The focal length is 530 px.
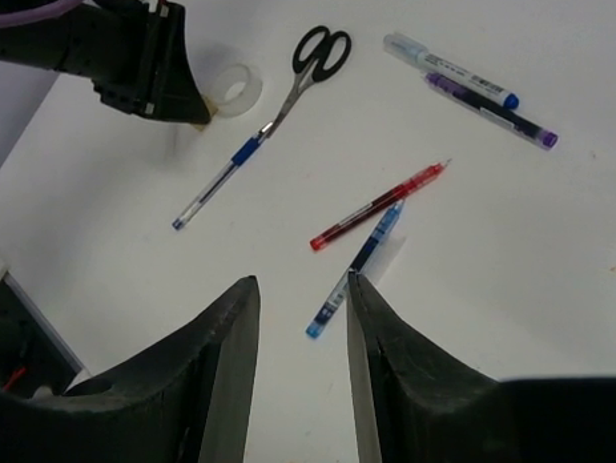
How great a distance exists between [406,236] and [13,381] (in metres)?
0.423

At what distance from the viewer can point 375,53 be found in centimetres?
44.4

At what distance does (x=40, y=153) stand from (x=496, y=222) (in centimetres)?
58.2

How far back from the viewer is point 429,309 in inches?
13.73

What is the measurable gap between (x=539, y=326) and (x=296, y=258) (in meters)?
0.185

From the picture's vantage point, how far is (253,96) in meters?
0.496

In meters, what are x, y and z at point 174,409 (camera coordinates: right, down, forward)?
(-0.017, 0.023, 0.069)

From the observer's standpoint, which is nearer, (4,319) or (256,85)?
(256,85)

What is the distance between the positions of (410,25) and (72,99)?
0.462 m

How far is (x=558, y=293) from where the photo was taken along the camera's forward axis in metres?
0.311

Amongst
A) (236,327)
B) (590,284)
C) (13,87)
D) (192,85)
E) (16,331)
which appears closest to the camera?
(236,327)

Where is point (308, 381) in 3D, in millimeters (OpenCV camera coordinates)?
(0, 106, 378)

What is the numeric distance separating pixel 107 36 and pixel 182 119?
106 mm

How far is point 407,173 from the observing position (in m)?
0.390

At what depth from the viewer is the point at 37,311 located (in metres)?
0.569

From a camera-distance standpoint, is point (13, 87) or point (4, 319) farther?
point (13, 87)

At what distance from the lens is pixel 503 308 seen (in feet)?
1.064

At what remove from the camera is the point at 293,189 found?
0.442 metres

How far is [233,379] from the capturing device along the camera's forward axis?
10.9cm

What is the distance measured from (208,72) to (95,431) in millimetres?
546

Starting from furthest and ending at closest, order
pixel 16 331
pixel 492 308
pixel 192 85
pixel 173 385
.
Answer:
1. pixel 16 331
2. pixel 192 85
3. pixel 492 308
4. pixel 173 385

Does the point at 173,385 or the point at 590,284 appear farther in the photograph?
the point at 590,284

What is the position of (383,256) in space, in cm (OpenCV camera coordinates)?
(5.5, 1.7, 37.8)
